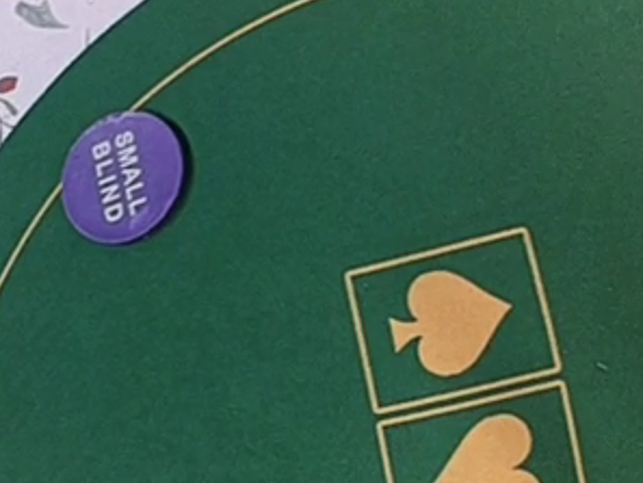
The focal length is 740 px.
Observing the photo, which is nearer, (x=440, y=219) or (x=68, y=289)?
(x=440, y=219)

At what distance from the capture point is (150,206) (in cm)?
23.6

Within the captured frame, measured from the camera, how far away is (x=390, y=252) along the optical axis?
0.218 m

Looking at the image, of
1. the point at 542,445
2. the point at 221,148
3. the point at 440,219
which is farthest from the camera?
the point at 221,148

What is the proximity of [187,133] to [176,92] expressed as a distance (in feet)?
0.054

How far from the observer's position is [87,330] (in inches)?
9.31

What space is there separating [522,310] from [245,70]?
0.388 feet

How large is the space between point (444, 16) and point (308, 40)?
0.149ft

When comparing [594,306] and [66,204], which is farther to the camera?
[66,204]

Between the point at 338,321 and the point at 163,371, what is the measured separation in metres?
0.059

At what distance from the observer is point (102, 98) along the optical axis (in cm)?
25.4

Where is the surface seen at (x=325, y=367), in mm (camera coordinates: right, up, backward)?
(1, -37, -216)

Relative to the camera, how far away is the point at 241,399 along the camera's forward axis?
0.220m

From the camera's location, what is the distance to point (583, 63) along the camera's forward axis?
0.216m

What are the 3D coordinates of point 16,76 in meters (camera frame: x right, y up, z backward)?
(-0.119, 0.067, -0.270)

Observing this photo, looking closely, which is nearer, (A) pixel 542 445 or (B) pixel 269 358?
(A) pixel 542 445

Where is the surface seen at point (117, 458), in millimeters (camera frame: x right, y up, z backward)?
(-65, -70, -225)

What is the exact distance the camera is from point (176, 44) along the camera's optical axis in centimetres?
25.1

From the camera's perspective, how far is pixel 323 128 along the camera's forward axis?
232 mm

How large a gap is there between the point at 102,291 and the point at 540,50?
16.1 centimetres

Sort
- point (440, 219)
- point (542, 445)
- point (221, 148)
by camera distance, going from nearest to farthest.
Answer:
point (542, 445) < point (440, 219) < point (221, 148)

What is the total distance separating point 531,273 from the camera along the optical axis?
0.207 meters

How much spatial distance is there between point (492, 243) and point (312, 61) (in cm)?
8.3
